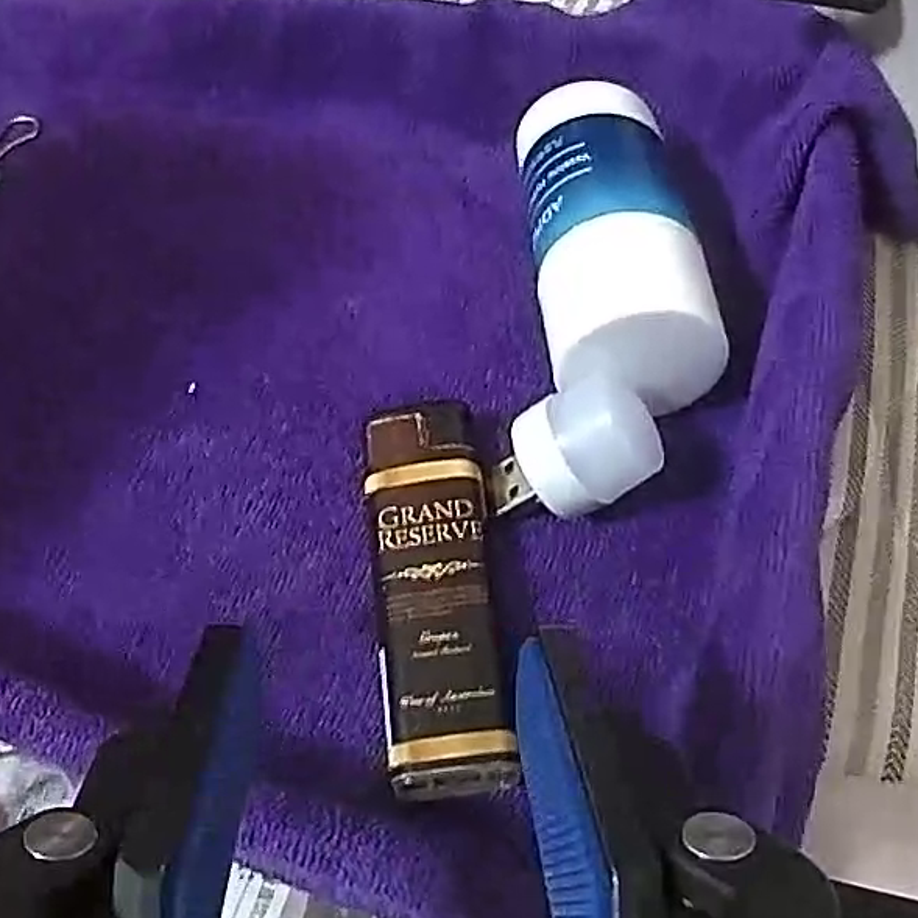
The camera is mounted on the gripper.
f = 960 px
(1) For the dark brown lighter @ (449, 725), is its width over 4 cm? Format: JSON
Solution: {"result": false}
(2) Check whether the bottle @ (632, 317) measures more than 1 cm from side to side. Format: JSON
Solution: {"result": true}
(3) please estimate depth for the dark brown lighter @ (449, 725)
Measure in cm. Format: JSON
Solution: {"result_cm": 15.7}
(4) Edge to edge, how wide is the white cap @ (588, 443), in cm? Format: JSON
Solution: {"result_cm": 2.6}
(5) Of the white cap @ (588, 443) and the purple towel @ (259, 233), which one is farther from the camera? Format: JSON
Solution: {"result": "purple towel"}
